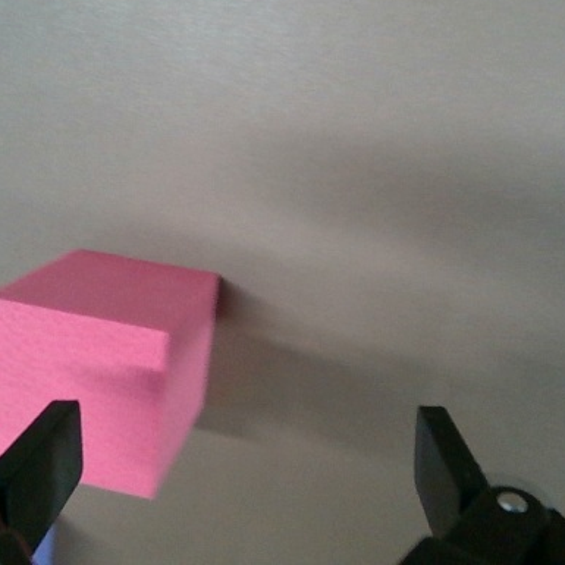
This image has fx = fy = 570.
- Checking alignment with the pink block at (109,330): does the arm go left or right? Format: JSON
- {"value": "left"}
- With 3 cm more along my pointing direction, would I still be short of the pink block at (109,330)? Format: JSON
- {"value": false}
